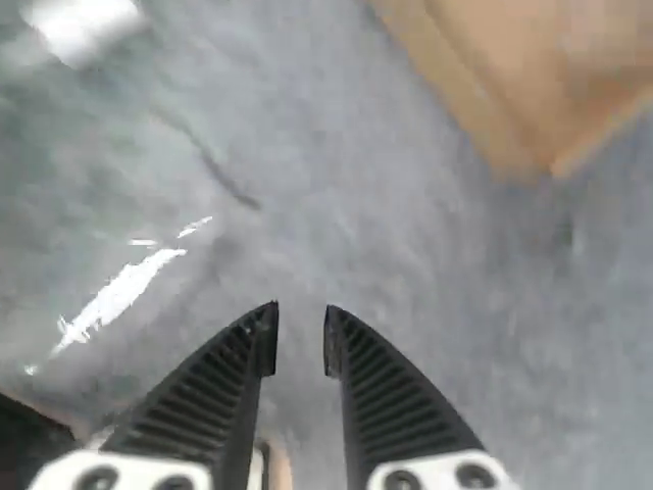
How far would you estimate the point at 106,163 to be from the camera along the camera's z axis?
239 mm

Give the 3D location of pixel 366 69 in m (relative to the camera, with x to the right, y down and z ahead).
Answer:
(0.018, -0.100, 0.261)

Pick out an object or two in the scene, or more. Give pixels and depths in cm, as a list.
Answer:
- box [531, 71]: 28.0 cm

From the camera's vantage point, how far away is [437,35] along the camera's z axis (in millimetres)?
227

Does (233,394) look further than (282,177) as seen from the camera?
No

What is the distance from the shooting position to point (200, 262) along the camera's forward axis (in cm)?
24.9

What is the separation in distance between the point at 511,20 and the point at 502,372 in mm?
213

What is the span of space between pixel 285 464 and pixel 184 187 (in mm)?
178

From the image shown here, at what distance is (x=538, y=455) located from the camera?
300mm

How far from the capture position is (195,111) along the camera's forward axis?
0.247 m

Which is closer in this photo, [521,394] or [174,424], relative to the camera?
[174,424]

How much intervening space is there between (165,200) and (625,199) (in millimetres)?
268

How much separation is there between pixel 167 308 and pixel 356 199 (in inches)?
4.75

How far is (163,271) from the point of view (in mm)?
250

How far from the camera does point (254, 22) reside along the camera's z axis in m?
0.251

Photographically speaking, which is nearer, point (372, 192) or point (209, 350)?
point (209, 350)

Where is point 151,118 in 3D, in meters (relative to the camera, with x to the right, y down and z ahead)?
(-0.096, -0.066, 0.241)

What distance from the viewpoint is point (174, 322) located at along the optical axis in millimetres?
254
